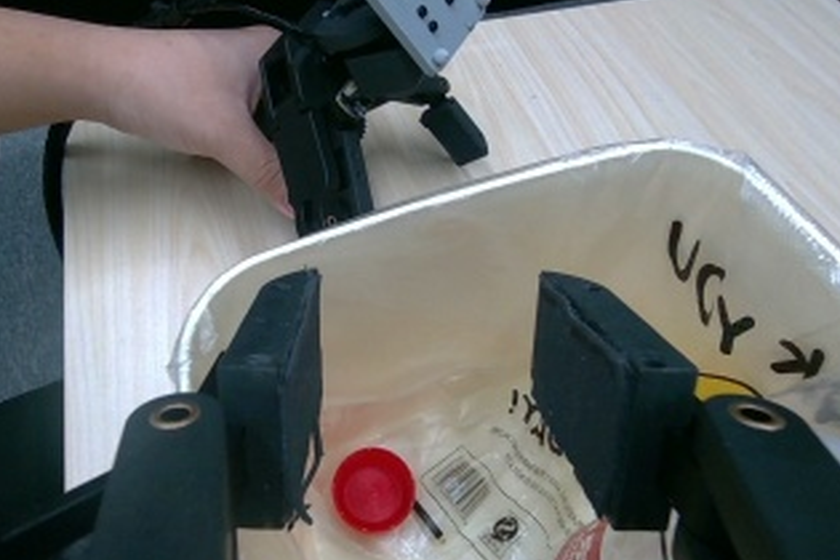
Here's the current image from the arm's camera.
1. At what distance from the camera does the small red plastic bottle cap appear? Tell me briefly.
Along the camera's viewing axis, the small red plastic bottle cap is 23.3 centimetres out.
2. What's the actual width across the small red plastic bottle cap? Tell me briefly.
The width across the small red plastic bottle cap works out to 3.2 centimetres.
